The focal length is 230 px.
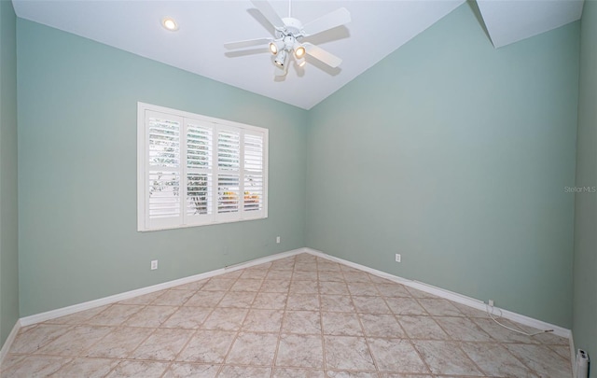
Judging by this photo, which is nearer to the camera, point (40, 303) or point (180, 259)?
point (40, 303)

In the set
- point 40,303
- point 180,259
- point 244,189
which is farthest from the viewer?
point 244,189

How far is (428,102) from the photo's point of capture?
3.07m

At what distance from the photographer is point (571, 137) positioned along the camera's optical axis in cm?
212

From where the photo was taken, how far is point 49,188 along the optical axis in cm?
233

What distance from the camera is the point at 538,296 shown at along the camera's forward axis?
89.5 inches

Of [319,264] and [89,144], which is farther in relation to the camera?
[319,264]

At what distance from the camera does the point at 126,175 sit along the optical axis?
2.75 m

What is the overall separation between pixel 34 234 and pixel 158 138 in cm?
154

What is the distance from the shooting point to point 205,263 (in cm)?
343

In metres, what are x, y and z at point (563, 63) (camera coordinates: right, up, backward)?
(2.52, 1.20, -2.15)

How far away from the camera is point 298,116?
4.63 metres

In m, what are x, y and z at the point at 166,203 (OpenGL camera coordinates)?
(-1.76, -0.19, -3.03)

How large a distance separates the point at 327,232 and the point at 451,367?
273 centimetres

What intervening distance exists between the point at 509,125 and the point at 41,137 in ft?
16.0

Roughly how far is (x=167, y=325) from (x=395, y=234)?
3.08 metres

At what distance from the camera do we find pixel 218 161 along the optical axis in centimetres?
353

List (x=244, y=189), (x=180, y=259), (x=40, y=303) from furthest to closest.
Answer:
1. (x=244, y=189)
2. (x=180, y=259)
3. (x=40, y=303)

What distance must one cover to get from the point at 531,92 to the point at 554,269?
177 centimetres

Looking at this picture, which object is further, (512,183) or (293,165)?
(293,165)

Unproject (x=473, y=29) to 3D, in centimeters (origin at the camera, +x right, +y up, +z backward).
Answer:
(206, 187, -266)

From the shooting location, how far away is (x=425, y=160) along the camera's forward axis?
3102mm

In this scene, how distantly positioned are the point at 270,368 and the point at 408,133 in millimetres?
3220
